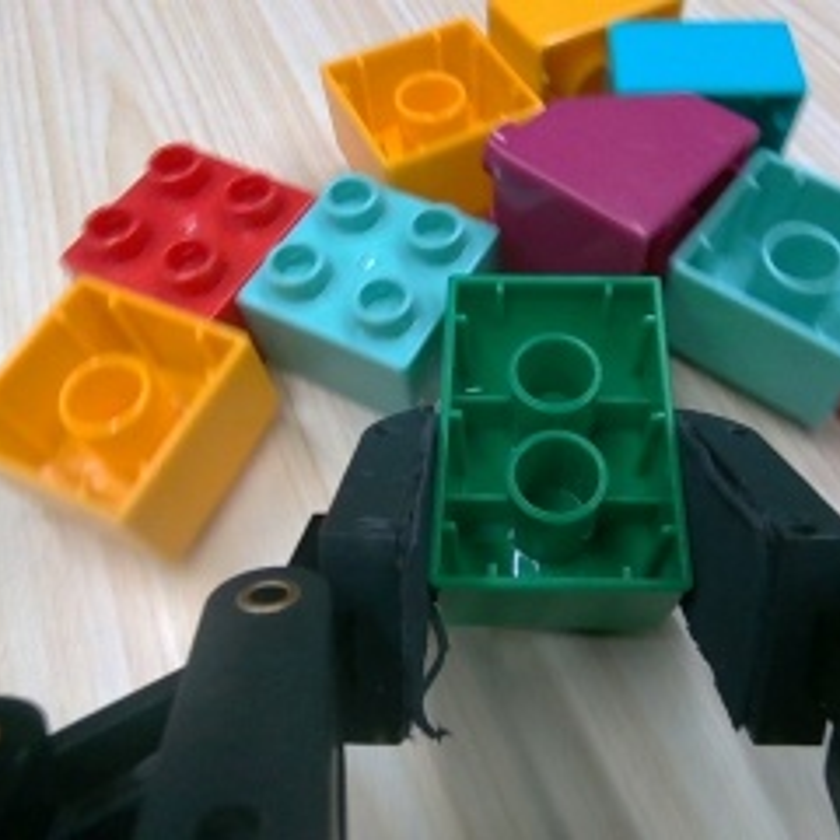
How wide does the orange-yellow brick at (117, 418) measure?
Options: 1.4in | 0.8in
1.4in

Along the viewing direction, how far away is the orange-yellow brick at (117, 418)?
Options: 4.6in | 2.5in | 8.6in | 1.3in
4.6in

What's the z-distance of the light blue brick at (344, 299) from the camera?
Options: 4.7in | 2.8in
4.7in

